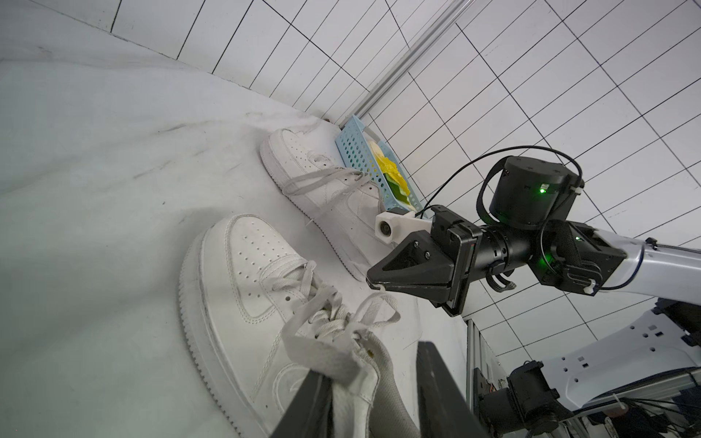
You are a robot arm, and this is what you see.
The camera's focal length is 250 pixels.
Estimate the distance between the fingertips and the shoe at (x=332, y=192).
[a] 43.9 cm
[b] 28.2 cm
[b] 28.2 cm
